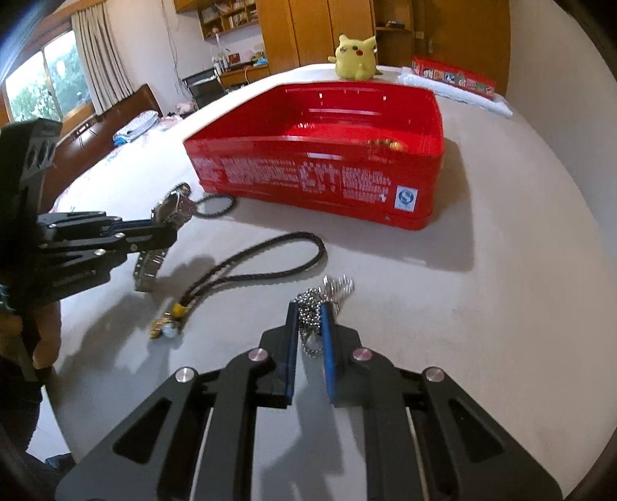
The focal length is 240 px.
(1) At what distance from the camera does the spot at pixel [198, 63] appear?
Solution: Approximately 84.5 inches.
(2) Range to the spot at pixel [105, 246]?
Solution: Approximately 4.2 inches.
(3) Please determine whether the spot at pixel [387, 119] is closer to the camera than the spot at pixel [408, 306]. Yes or no?
Solution: No.
(4) So how far away from us is the spot at pixel [149, 329] in this picture?
Solution: Approximately 5.8 inches.
(5) I need to know: is the spot at pixel [389, 188] over 10 inches from the camera? Yes or no?
Solution: No.
(6) From this vantage point, how far off is the spot at pixel [453, 274]?
Solution: Approximately 5.8 inches.
